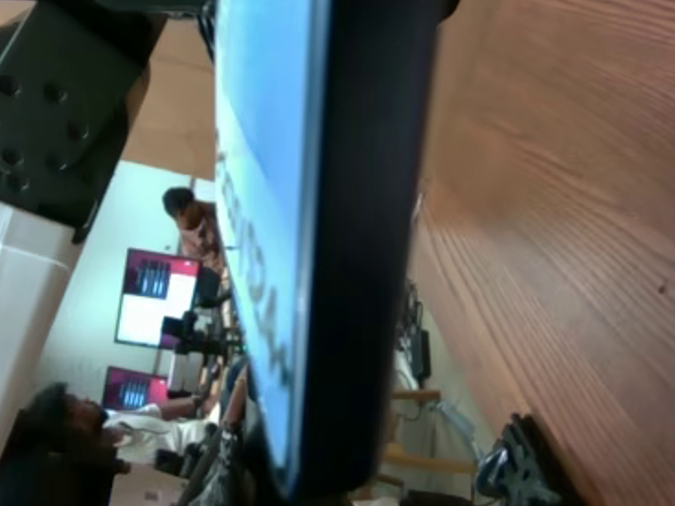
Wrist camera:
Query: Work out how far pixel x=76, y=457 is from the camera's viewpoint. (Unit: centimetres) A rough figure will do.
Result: 31
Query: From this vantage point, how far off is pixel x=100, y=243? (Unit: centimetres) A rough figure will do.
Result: 353
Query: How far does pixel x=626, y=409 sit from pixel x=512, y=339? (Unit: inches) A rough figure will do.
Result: 6
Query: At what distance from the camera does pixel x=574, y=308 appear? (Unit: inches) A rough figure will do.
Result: 21
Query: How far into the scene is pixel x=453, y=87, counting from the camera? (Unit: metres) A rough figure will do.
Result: 0.84
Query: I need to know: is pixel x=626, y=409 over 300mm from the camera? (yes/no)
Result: Yes.
